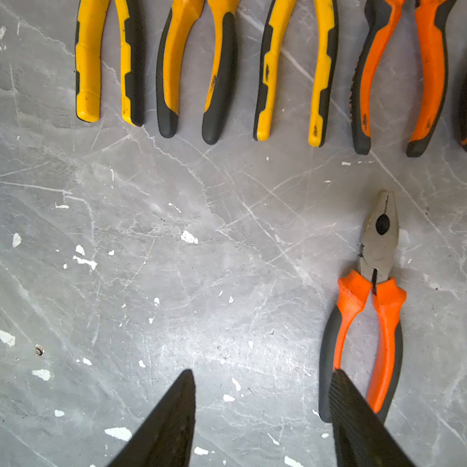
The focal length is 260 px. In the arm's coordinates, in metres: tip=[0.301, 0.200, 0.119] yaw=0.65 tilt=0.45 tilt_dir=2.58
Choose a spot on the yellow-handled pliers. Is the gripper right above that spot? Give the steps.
Yellow-handled pliers: pixel (84, 65)
Spot straight below the gripper: (281, 297)
Error right in the image ≈ -0.151 m
Error up in the image ≈ 0.166 m
Image right, in the arm's axes = (cos(yaw), sin(yaw)) = (cos(0.65), sin(0.65)) = (0.796, 0.605)
Image up, in the arm's axes = (-sin(yaw), cos(yaw)) = (-0.605, 0.796)
Move = error right × image right + error up × image up = -0.151 × (0.796, 0.605) + 0.166 × (-0.605, 0.796) = (-0.221, 0.041) m
New position = tip + move = (0.301, 0.200) + (-0.221, 0.041) = (0.080, 0.241) m
Length of the move = √((-0.221)² + 0.041²) = 0.225 m
Lined up (within 0.02 m)? 0.225 ≥ 0.02, so no
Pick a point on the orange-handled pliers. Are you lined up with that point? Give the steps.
Orange-handled pliers: pixel (380, 240)
Spot straight below the gripper: (281, 297)
Error right in the image ≈ 0.066 m
Error up in the image ≈ 0.044 m
Image right, in the arm's axes = (cos(yaw), sin(yaw)) = (cos(0.65), sin(0.65)) = (0.796, 0.605)
Image up, in the arm's axes = (-sin(yaw), cos(yaw)) = (-0.605, 0.796)
Move = error right × image right + error up × image up = 0.066 × (0.796, 0.605) + 0.044 × (-0.605, 0.796) = (0.026, 0.075) m
New position = tip + move = (0.301, 0.200) + (0.026, 0.075) = (0.327, 0.275) m
Length of the move = √(0.026² + 0.075²) = 0.079 m
Lined up (within 0.02 m)? 0.079 ≥ 0.02, so no
